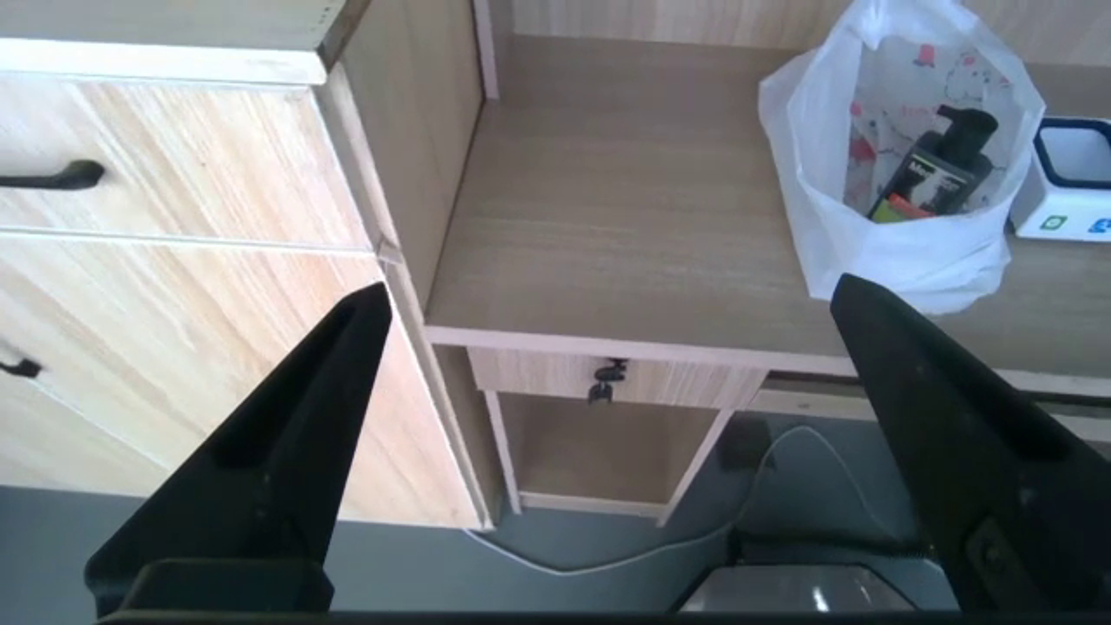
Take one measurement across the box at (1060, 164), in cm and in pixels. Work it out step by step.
Real size ≈ 11.6 cm
Edges: (1060, 118), (1060, 238)
Apparent size = 238 − 118 = 120 px
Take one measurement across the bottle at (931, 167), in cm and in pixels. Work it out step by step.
Real size ≈ 5.8 cm
Edges: (909, 153), (970, 193)
Apparent size = √((970 − 909)² + (193 − 153)²) = 73 px
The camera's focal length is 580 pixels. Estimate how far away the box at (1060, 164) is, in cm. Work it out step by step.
Distance from the camera = focal length × real size / apparent size = 580 × 11.6 / 120 = 56.1 cm
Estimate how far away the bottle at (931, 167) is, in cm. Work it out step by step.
Distance from the camera = focal length × real size / apparent size = 580 × 5.8 / 73 = 46.1 cm
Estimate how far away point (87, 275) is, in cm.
44.0
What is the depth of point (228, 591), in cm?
6.6
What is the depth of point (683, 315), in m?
0.497
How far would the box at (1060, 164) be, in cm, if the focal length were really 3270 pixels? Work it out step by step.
Distance from the camera = focal length × real size / apparent size = 3270 × 11.6 / 120 = 316.1 cm
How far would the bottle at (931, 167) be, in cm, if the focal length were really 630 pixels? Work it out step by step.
Distance from the camera = focal length × real size / apparent size = 630 × 5.8 / 73 = 50.1 cm
